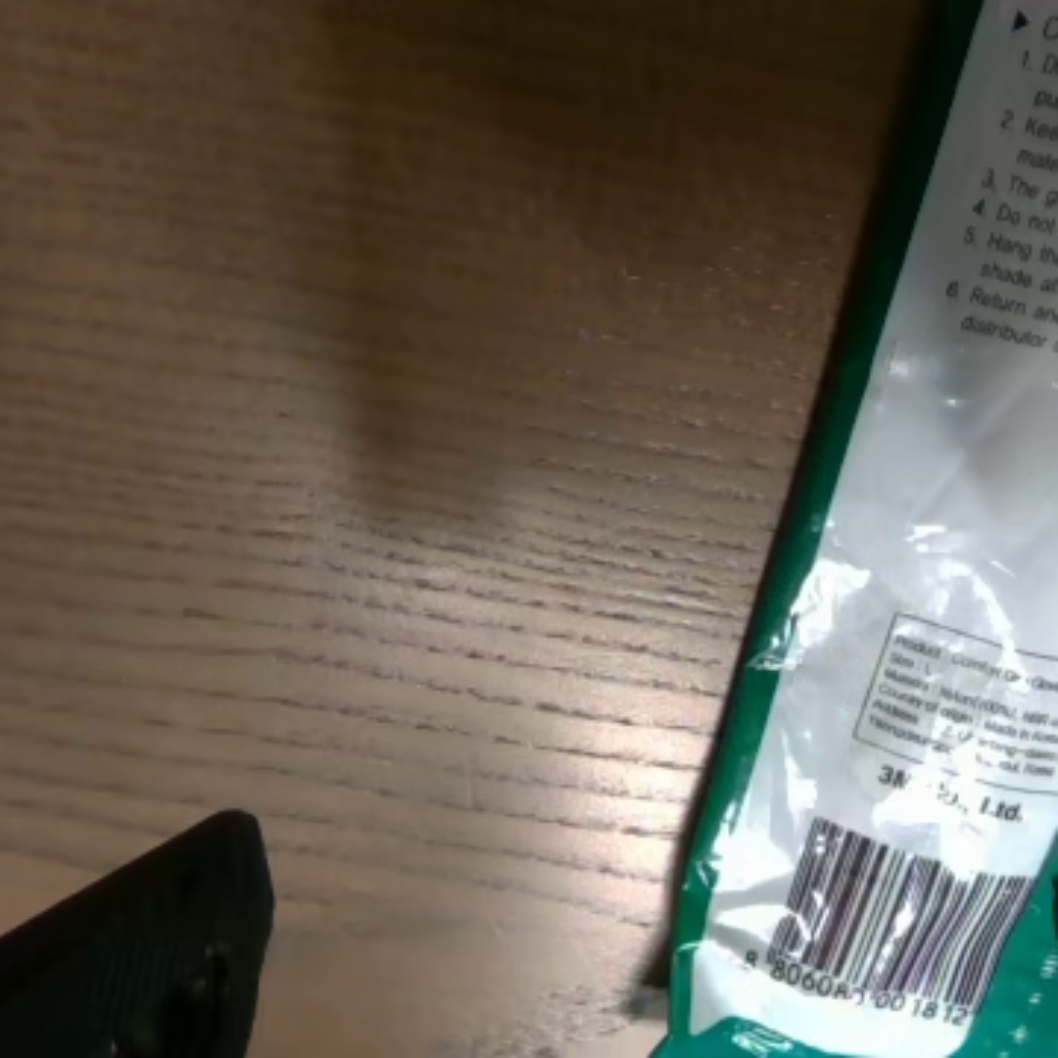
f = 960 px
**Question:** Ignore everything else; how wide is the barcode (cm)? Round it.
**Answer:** 3 cm

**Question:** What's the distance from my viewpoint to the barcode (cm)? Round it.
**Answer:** 15 cm

